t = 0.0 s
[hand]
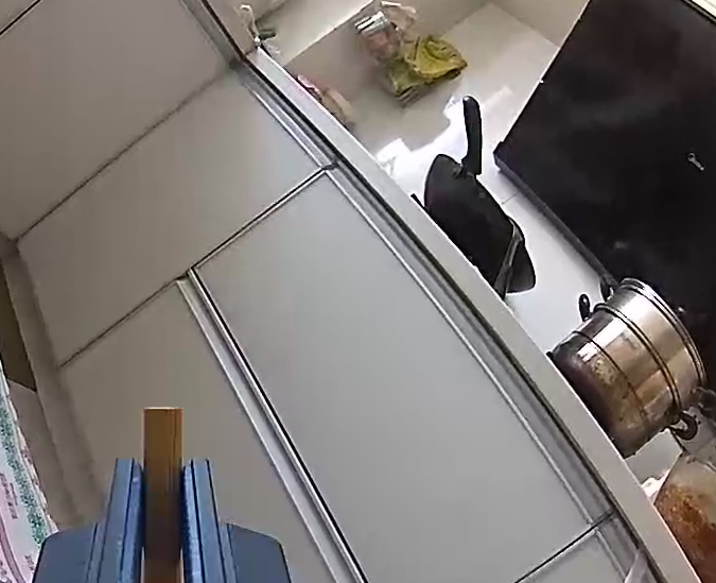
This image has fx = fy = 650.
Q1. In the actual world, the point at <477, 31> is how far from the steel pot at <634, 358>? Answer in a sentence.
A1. The estimated distance from the steel pot at <634, 358> to the point at <477, 31> is 1.22 m.

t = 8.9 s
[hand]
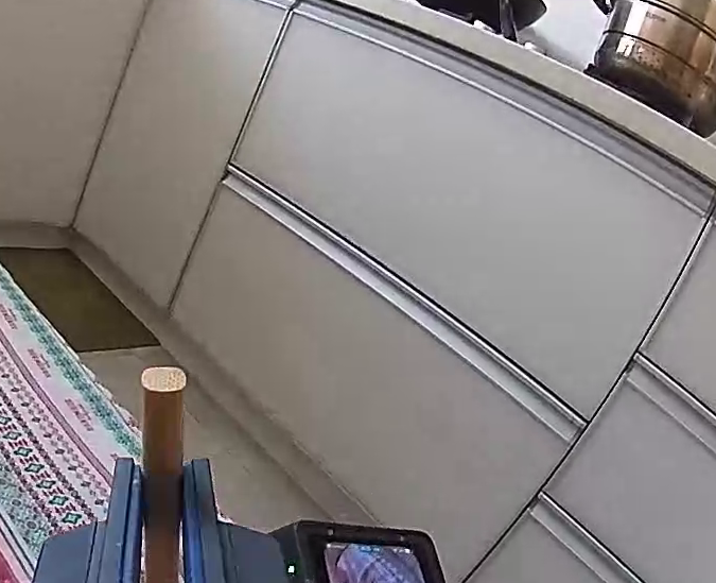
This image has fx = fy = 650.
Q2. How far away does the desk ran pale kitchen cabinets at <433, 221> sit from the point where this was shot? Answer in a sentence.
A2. Measured from the camera, the desk ran pale kitchen cabinets at <433, 221> is 0.91 m away.

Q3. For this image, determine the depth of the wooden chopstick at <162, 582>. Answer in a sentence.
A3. Looking through the camera, the wooden chopstick at <162, 582> is about 0.11 m away.

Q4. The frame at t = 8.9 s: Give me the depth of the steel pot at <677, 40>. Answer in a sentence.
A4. The distance between the camera and the steel pot at <677, 40> comes out to 0.90 m.

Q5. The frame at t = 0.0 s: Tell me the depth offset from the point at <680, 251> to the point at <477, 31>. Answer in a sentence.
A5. Measured from the camera, the point at <477, 31> sits behind the point at <680, 251> by 0.57 m.

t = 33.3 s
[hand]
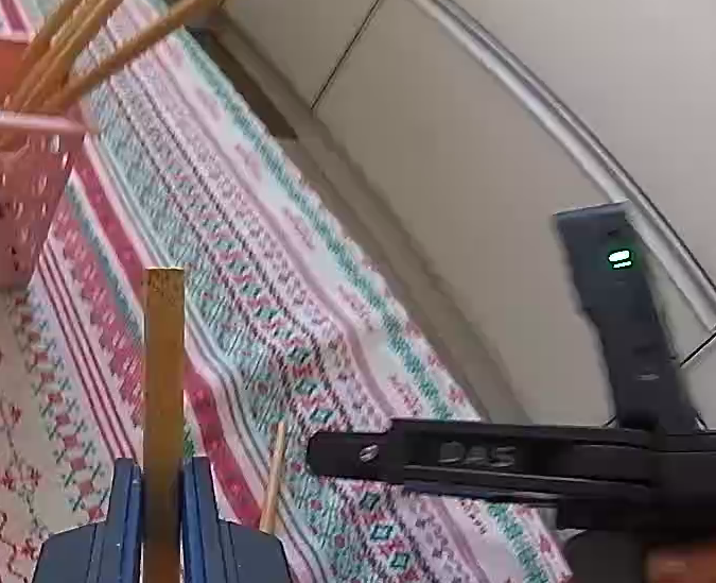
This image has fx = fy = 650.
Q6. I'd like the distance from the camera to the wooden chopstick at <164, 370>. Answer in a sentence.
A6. The distance between the camera and the wooden chopstick at <164, 370> comes out to 0.11 m.

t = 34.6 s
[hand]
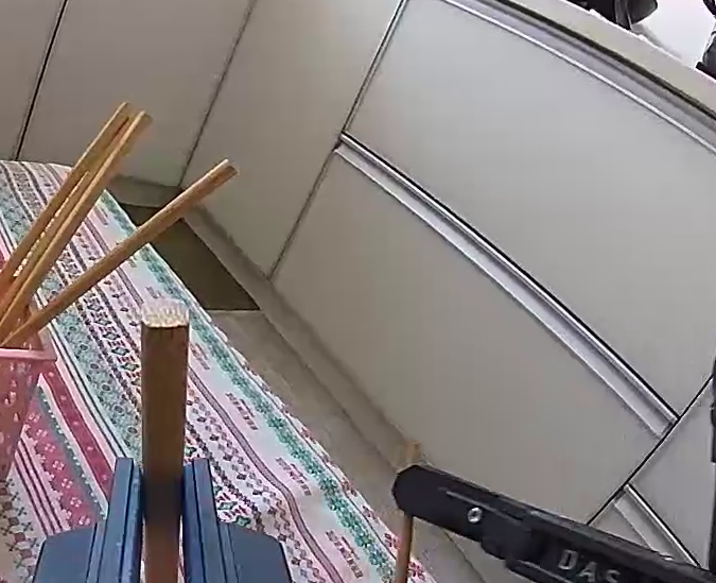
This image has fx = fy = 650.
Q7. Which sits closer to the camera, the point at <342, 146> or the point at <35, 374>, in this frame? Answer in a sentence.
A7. Depth-wise, of the point at <342, 146> and the point at <35, 374>, the nearer is the point at <35, 374>.

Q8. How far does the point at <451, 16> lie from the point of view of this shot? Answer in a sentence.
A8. By my estimate, the point at <451, 16> is 0.99 m from the camera.

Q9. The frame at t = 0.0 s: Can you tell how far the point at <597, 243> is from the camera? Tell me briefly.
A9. The point at <597, 243> sits 1.46 m from the camera.

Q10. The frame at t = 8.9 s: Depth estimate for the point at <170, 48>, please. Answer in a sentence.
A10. Looking through the camera, the point at <170, 48> is about 1.19 m away.

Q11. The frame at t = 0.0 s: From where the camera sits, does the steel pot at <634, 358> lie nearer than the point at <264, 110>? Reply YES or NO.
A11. YES.

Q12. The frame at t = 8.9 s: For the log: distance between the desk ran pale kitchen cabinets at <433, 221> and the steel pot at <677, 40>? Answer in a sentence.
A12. From the desk ran pale kitchen cabinets at <433, 221> to the steel pot at <677, 40> it is 0.51 m.

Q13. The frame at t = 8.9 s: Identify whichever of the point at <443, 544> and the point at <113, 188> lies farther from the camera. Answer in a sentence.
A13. In terms of distance to the camera, between the point at <443, 544> and the point at <113, 188> the larger belongs to the point at <113, 188>.

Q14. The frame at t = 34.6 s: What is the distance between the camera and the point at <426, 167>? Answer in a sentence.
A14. Relative to the camera, the point at <426, 167> sits at a depth of 1.03 m.

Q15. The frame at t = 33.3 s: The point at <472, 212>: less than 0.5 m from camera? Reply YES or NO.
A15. NO.

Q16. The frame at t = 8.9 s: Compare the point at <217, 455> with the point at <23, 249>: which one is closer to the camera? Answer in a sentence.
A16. Between the point at <217, 455> and the point at <23, 249>, the lens is nearest to the point at <217, 455>.

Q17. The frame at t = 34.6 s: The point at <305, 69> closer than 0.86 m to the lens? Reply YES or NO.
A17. NO.

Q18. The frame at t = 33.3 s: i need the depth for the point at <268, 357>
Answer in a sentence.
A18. Looking through the camera, the point at <268, 357> is about 0.35 m away.

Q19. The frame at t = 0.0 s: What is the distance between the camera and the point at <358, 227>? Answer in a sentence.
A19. Looking through the camera, the point at <358, 227> is about 1.07 m away.

